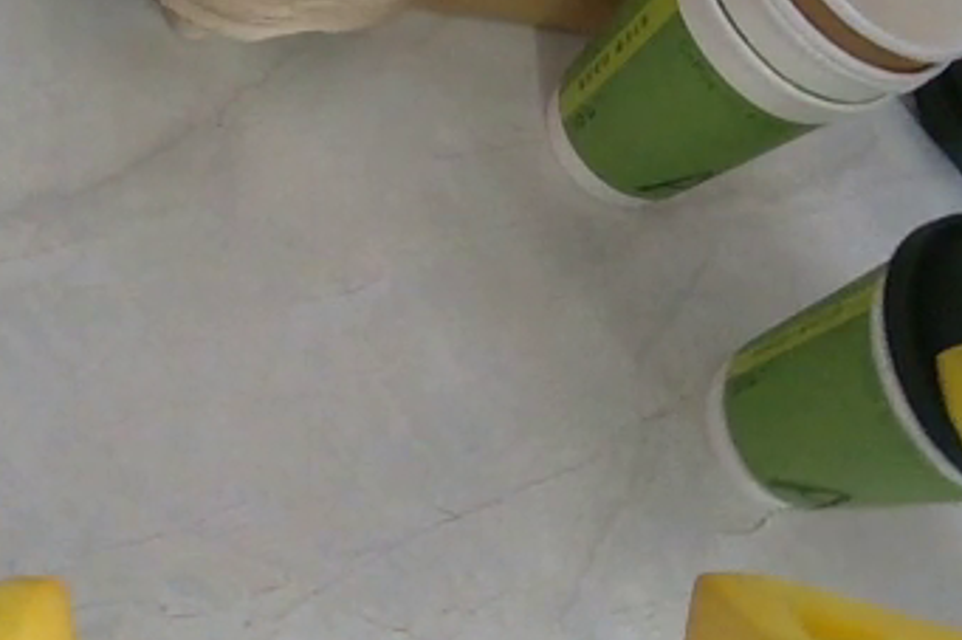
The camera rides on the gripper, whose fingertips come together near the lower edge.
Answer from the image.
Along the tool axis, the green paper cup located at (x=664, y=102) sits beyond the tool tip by 28.1 cm.
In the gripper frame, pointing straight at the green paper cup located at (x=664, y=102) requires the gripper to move down.
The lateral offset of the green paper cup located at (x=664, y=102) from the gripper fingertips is 9.8 cm to the right.
